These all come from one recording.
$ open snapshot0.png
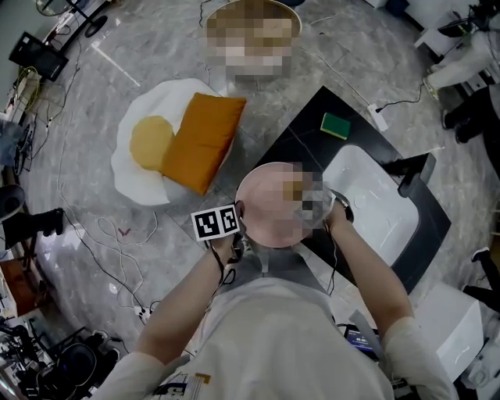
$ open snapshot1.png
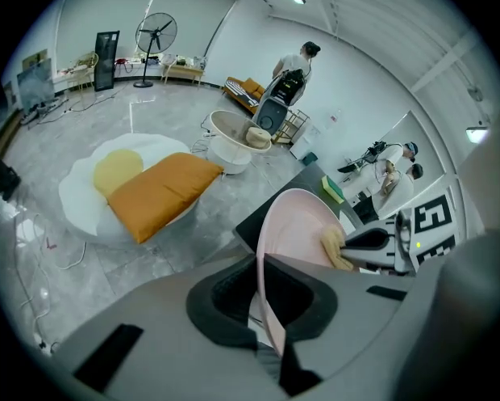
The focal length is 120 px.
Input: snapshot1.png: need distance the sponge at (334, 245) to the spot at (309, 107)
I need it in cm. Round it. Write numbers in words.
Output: Three hundred three centimetres
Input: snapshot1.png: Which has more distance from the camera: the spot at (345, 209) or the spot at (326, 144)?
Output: The spot at (326, 144)
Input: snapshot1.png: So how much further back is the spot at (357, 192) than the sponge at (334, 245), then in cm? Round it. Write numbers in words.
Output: One hundred forty centimetres
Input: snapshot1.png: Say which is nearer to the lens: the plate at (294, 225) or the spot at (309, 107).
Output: The plate at (294, 225)
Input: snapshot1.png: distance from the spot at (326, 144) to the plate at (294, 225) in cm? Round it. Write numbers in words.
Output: Two hundred eighty-six centimetres
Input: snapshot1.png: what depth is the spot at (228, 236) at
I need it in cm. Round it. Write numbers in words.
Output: Eighty-nine centimetres
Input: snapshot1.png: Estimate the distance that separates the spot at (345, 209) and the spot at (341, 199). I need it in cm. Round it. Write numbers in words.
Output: Seven centimetres
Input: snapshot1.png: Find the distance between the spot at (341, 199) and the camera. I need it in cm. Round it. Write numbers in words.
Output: Thirty-four centimetres
